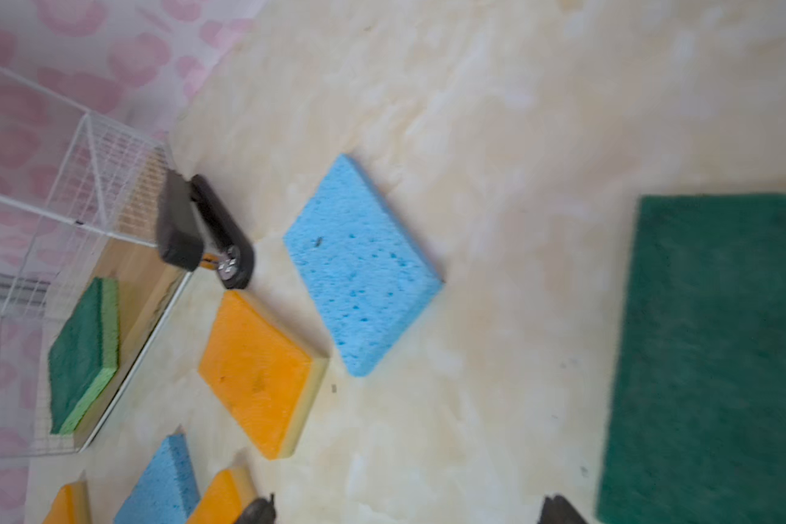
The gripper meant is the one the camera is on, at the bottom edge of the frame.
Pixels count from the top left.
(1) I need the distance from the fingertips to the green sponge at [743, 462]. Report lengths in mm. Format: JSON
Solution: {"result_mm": 118}
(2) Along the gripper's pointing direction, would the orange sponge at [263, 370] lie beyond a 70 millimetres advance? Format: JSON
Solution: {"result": true}
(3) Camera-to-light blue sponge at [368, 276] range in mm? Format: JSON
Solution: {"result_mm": 244}
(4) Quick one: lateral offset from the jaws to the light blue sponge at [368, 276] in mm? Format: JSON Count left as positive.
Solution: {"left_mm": 18}
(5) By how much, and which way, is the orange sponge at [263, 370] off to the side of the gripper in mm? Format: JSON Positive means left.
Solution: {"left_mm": 93}
